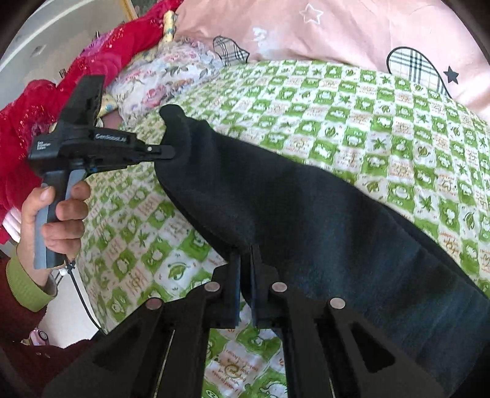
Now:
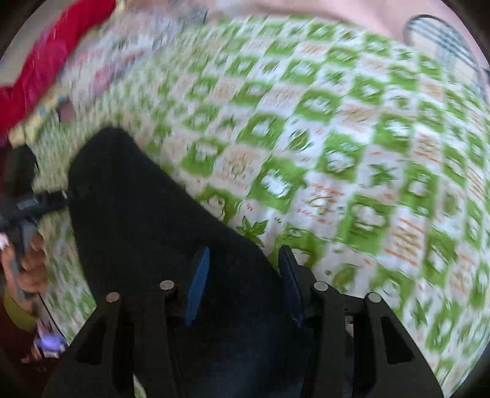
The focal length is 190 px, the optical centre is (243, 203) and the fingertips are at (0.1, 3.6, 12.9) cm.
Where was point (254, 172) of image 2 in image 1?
[310, 146]
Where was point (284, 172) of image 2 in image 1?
[325, 145]
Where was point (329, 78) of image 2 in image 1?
[342, 100]
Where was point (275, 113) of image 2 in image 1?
[314, 119]
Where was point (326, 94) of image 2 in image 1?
[341, 108]
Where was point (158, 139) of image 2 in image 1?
[235, 133]
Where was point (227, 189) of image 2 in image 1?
[295, 155]
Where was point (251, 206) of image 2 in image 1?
[312, 161]
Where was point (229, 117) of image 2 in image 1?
[285, 122]
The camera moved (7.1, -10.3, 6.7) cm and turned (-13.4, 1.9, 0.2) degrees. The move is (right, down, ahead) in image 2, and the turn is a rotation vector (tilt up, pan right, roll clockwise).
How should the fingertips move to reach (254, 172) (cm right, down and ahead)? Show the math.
Same point in image 1: (310, 146)
Lens distortion: too large to triangulate
Depth by eye ~ 14.3 cm
Right of the camera = (x - centre x) * depth / focal length = (254 - 243) * 14.3 / 190 = 0.8 cm
Down from the camera = (y - centre y) * depth / focal length = (172 - 203) * 14.3 / 190 = -2.3 cm
From the fingertips = (right, down, depth) - fingertips = (0.8, -2.3, 14.3) - (0.1, 3.6, 12.9) = (0.7, -5.9, 1.4) cm
Would the fingertips close on that exact spot? no
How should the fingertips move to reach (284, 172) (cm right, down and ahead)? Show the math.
Same point in image 1: (325, 145)
Lens distortion: too large to triangulate
Depth by eye ~ 13.7 cm
Right of the camera = (x - centre x) * depth / focal length = (284 - 243) * 13.7 / 190 = 3.0 cm
Down from the camera = (y - centre y) * depth / focal length = (172 - 203) * 13.7 / 190 = -2.2 cm
From the fingertips = (right, down, depth) - fingertips = (3.0, -2.2, 13.7) - (0.1, 3.6, 12.9) = (2.9, -5.8, 0.8) cm
Would the fingertips close on that exact spot? no
